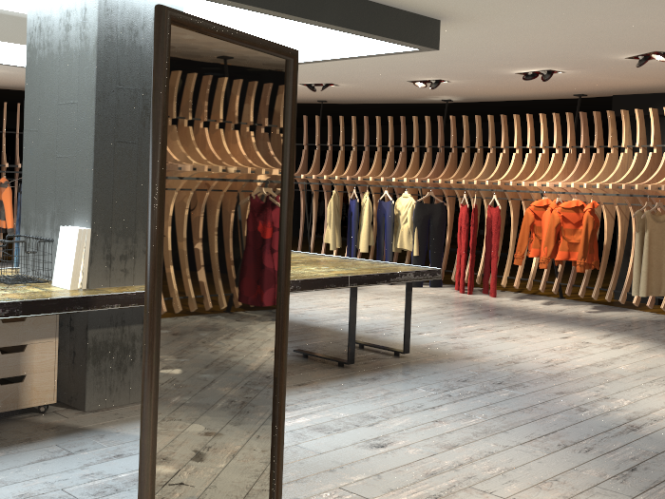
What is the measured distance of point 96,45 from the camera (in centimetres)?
490

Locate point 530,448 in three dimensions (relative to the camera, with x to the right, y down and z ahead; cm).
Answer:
(110, 110, 482)

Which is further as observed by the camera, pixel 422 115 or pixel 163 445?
pixel 422 115

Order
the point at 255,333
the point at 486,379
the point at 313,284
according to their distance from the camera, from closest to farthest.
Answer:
the point at 255,333, the point at 313,284, the point at 486,379

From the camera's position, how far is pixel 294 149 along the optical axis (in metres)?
2.94

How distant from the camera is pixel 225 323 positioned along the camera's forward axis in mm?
2662

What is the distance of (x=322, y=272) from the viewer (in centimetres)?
652

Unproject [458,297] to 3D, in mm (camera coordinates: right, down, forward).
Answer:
(1658, 622, 11276)

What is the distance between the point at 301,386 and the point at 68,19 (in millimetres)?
2909

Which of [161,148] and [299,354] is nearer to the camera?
[161,148]

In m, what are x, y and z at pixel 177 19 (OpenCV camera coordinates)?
(-0.43, -0.64, 2.28)

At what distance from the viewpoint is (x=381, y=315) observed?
941 centimetres

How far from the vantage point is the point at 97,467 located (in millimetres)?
4132

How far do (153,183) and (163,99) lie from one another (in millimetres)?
232

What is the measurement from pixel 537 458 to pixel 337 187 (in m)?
8.91

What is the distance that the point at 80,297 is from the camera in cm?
463

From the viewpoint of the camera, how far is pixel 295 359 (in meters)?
6.85

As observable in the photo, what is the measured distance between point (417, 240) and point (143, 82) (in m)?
7.34

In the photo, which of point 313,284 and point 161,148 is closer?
point 161,148

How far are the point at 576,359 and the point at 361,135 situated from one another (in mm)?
14002

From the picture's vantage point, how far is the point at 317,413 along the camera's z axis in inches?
208

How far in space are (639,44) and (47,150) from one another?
5.24m

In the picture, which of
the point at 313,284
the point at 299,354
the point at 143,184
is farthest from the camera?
the point at 299,354
